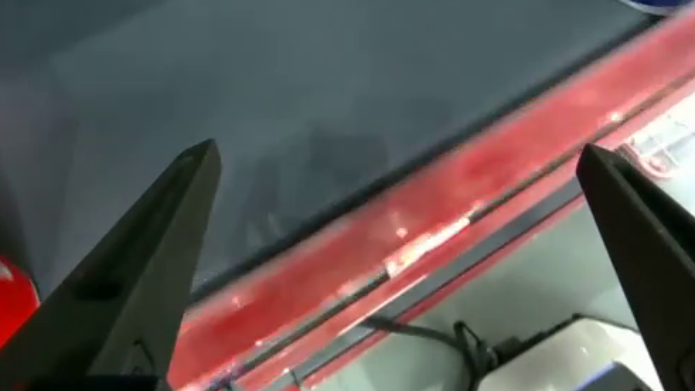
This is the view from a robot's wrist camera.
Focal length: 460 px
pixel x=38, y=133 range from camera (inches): 8.4
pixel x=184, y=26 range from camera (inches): 9.0
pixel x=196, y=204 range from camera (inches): 4.3
